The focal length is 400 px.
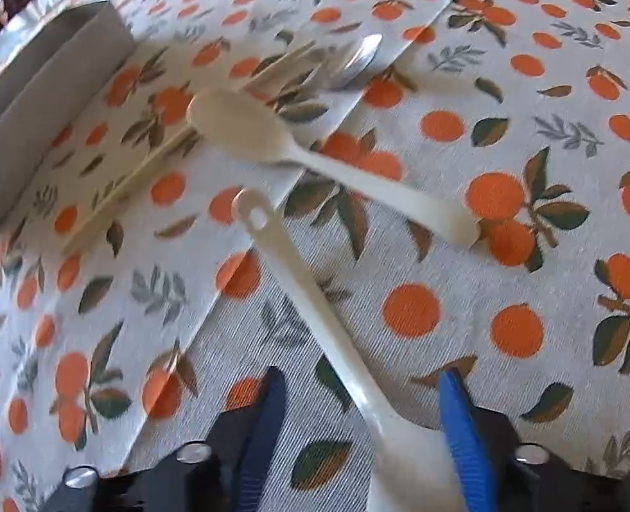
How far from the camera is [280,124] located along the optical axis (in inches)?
7.45

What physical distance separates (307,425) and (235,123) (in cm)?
14.4

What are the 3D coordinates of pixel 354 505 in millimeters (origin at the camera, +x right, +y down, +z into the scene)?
(12, 86, 118)

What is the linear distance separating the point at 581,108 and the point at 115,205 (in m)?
0.261

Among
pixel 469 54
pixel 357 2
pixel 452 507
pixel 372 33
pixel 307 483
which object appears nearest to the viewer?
pixel 452 507

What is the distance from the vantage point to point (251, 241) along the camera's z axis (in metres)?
0.171

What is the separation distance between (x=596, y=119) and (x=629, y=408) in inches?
5.79

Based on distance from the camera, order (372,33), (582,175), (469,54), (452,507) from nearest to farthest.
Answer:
1. (452,507)
2. (582,175)
3. (469,54)
4. (372,33)

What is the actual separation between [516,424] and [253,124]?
0.177 m

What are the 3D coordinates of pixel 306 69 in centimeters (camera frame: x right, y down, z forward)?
(-0.7, -11.0, 21.5)

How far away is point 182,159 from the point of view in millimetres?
204

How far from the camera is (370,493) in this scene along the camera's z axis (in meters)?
0.115

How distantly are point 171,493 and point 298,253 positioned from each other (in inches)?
4.48

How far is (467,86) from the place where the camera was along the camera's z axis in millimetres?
186

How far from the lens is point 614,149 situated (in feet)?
0.501

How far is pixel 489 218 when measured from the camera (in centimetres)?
15.2

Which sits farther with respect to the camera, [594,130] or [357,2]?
[357,2]

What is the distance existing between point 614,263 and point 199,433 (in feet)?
0.605

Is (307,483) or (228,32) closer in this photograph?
(307,483)

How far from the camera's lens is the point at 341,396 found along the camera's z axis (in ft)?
0.445

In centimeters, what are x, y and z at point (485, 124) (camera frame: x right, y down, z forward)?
(8.1, -6.5, 17.3)

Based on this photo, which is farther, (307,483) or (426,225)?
(426,225)

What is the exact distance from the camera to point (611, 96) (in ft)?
0.549
